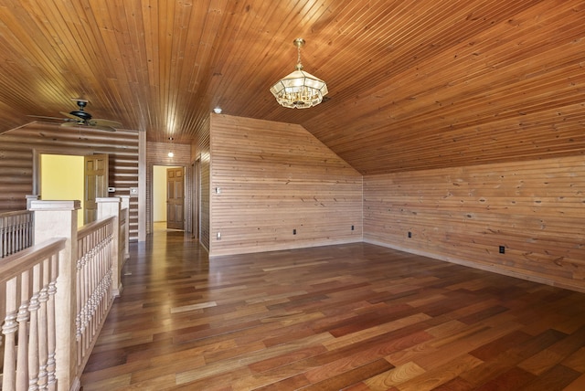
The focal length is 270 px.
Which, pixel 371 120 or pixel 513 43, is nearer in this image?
pixel 513 43

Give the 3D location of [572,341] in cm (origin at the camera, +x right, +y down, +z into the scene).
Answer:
(231, 120, 226)

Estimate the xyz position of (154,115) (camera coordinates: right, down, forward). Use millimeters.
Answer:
(-2625, -1526, 5238)

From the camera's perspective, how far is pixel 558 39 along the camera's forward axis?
2273 mm

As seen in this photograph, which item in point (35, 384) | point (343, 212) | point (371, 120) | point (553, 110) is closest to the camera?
point (35, 384)

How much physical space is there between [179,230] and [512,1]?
8.84m

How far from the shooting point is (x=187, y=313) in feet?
8.97

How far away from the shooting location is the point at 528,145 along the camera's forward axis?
360cm

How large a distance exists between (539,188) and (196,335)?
15.3ft

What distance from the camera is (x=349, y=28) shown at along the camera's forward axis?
2.52m

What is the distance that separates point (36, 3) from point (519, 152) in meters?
5.50

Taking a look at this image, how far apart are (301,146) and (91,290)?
461 cm

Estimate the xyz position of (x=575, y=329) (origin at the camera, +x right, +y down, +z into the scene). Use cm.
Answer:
(253, 120, 246)

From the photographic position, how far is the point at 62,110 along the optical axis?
191 inches

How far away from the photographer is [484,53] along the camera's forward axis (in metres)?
2.63

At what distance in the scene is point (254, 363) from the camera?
6.47ft

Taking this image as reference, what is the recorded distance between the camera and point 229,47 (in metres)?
2.84

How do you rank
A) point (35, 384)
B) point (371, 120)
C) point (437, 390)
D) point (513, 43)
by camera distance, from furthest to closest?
point (371, 120)
point (513, 43)
point (437, 390)
point (35, 384)

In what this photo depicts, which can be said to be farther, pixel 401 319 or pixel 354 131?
pixel 354 131

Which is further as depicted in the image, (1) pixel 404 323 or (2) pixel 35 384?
(1) pixel 404 323

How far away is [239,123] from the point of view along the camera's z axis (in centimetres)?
536

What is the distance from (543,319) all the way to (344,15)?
11.2 feet

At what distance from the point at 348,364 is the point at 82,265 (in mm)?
1939
